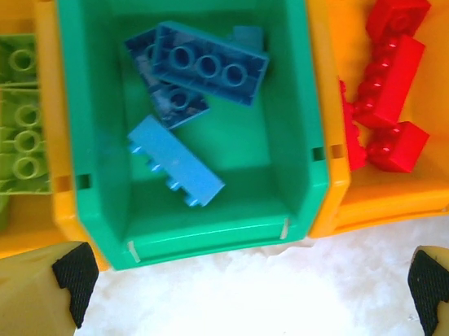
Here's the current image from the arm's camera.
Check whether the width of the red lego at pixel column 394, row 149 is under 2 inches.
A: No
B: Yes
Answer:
B: Yes
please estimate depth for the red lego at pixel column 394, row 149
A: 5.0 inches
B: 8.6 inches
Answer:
B: 8.6 inches
